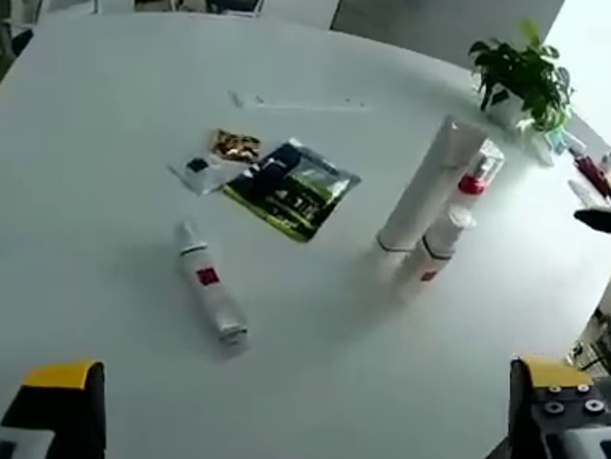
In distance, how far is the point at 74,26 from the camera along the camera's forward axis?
0.60m

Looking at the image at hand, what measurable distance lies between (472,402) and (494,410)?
3.4 cm

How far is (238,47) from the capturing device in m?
0.70

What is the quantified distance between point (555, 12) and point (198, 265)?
9.122 feet

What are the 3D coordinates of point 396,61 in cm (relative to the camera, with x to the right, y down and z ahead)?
(31.7, -57.9, 104.2)

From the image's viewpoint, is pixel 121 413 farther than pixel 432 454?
No

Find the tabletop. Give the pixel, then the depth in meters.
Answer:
(113, 212), 0.309 meters

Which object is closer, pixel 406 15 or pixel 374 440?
pixel 374 440

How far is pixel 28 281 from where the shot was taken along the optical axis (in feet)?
0.75

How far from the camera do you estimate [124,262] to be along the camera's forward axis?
27.9cm

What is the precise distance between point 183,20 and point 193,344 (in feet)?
2.89

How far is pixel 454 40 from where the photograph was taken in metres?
2.33

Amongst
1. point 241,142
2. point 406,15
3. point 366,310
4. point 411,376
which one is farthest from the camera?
point 406,15

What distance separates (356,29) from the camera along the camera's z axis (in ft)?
10.28

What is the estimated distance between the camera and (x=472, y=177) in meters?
0.30

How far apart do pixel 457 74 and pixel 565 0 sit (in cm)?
151.5

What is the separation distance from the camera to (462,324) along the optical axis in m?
0.34

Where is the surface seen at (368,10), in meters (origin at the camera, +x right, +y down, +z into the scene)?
(0.644, -2.257, 2.933)
